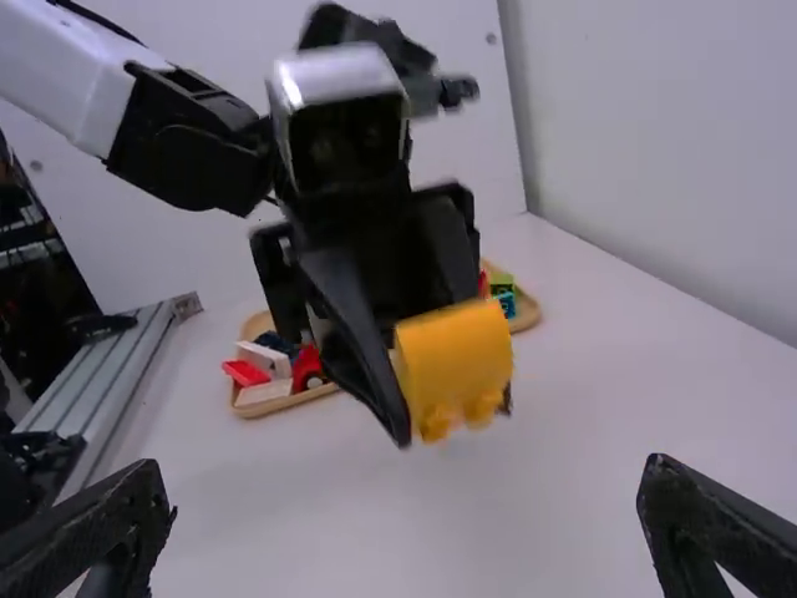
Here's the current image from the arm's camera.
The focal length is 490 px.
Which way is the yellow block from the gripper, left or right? Right.
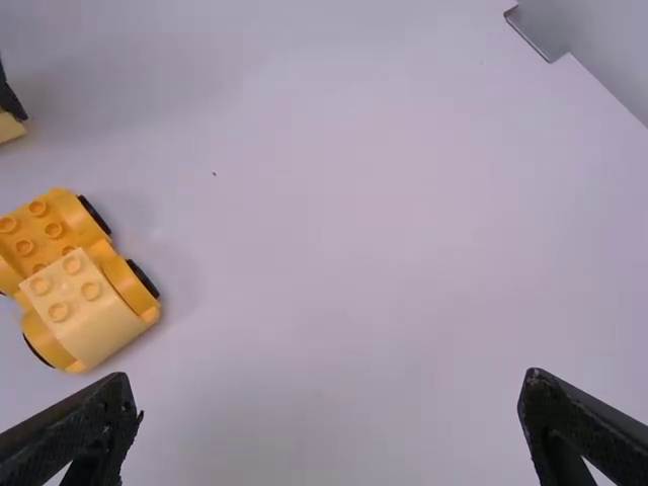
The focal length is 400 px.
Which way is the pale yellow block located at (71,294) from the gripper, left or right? Left.
